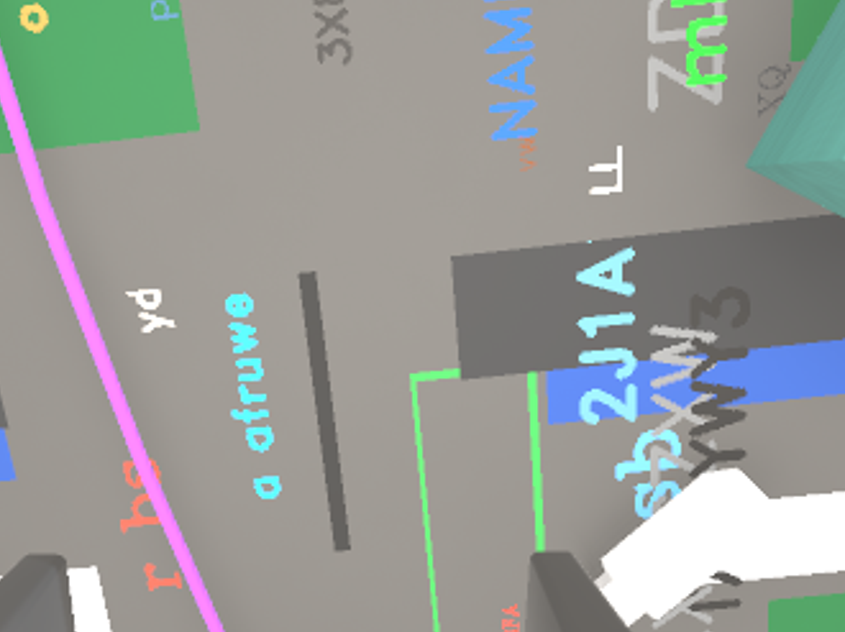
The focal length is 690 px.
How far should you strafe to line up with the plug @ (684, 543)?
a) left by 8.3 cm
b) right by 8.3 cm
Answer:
b)
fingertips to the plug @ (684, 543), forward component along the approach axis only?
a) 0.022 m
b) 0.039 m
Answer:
b)
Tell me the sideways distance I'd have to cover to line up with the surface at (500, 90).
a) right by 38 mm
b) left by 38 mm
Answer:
a)
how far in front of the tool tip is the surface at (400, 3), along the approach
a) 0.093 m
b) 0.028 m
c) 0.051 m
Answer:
c)
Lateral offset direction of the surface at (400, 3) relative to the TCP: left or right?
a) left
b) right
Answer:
b)
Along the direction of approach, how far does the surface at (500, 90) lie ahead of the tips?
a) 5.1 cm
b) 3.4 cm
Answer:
a)
